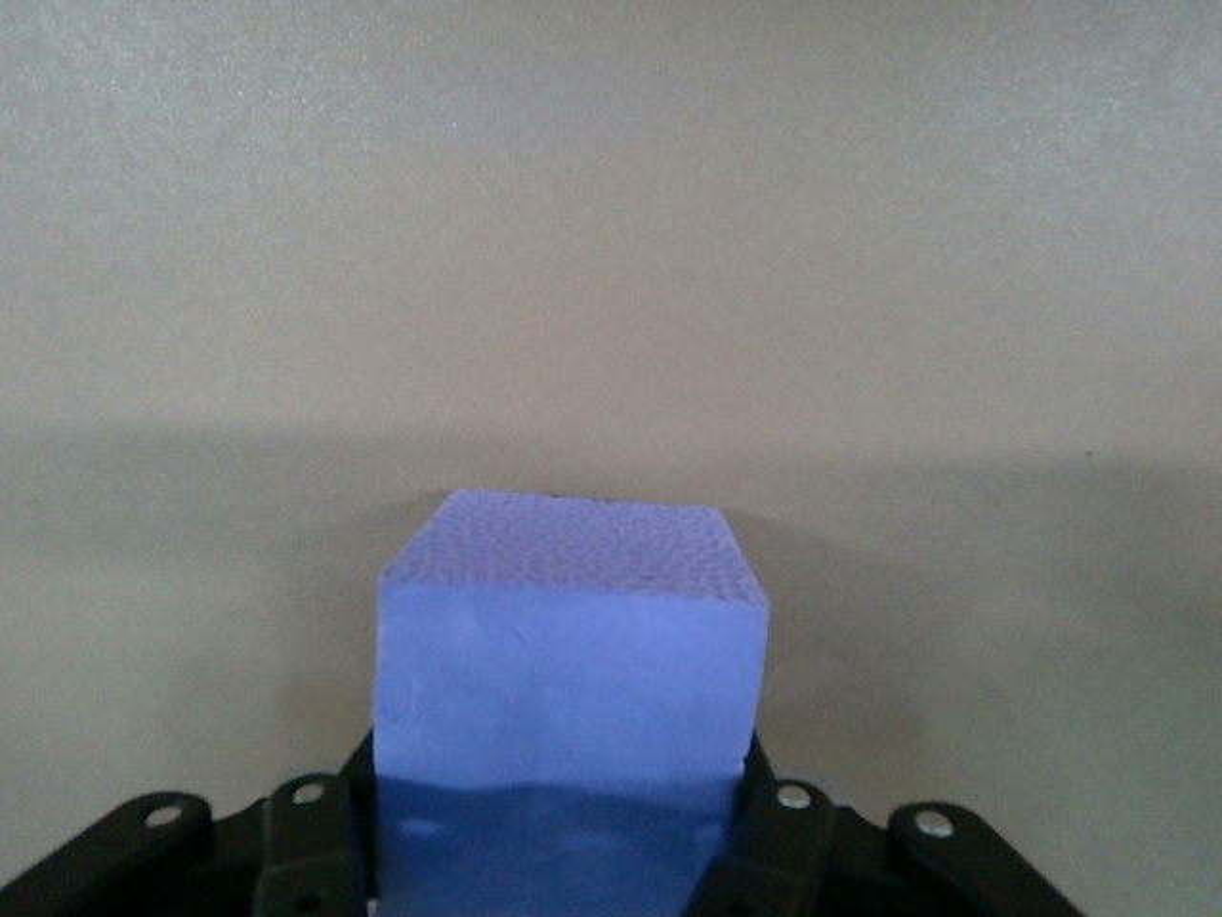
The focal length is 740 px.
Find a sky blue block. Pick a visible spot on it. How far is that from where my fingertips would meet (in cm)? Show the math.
Where the fingertips would meet: pixel (570, 746), depth ≈ 16.4 cm
Sky blue block: pixel (569, 644), depth ≈ 11.6 cm
Ahead = object depth − fingertip depth = 11.6 − 16.4 = -4.8 cm
Right of the fingertips ≈ 0.3 cm
Down from the fingertips ≈ -3.4 cm
Distance = √(ahead² + right² + down²) = √((-4.8)² + 0.3² + (-3.4)²) = 5.9 cm
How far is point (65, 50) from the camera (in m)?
0.16
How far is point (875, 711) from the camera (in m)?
0.19
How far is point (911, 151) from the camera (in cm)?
16.3
